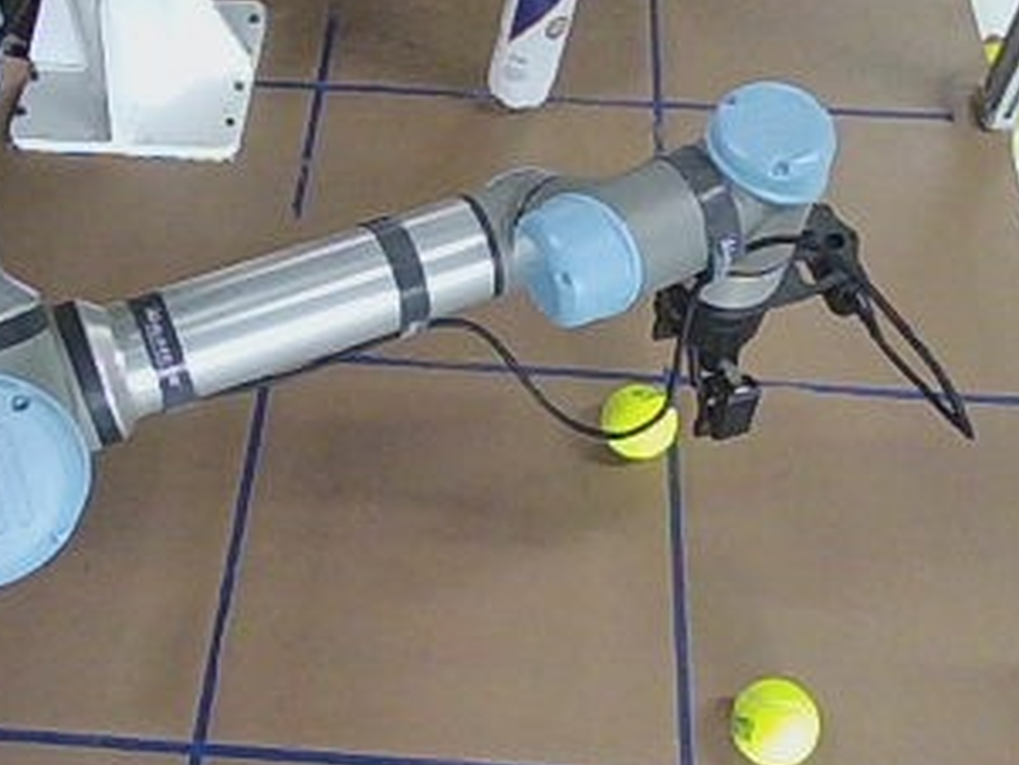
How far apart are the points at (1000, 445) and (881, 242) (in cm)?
26.5
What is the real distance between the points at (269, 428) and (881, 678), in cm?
59.4
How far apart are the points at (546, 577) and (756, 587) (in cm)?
18.6
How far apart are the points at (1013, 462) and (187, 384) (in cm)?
80.5
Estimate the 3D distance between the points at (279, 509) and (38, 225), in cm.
44.9
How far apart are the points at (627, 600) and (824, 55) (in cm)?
78.5
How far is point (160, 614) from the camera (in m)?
1.087
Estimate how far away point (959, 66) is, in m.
1.502
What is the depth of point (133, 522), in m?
1.142
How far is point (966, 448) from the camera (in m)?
1.190
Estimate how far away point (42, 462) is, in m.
0.611
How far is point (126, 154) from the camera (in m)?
1.410
